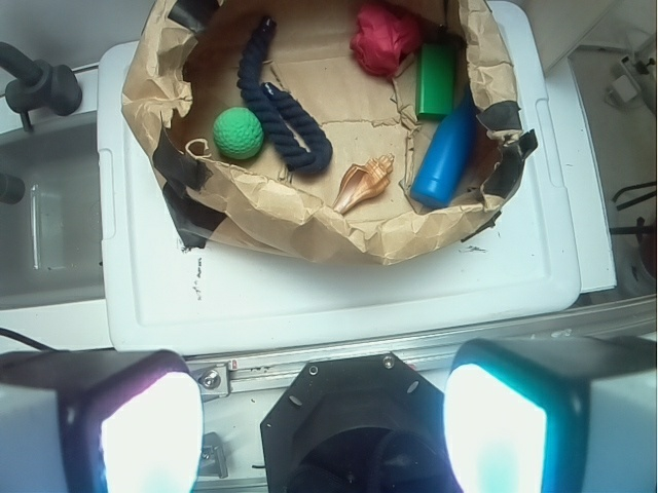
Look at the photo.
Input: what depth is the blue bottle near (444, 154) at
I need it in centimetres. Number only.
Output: 27.2
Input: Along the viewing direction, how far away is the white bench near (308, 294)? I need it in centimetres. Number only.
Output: 29.0
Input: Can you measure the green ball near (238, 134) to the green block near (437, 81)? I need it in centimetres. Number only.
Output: 17.8
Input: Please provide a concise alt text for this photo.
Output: An overhead view shows assorted colourful objects inside a crumpled brown paper container on a white surface.
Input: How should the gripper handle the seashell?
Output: It should grasp the shell gently around its wider part, as its thin edges and narrow tip may chip.
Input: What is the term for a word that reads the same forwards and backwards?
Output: A palindrome
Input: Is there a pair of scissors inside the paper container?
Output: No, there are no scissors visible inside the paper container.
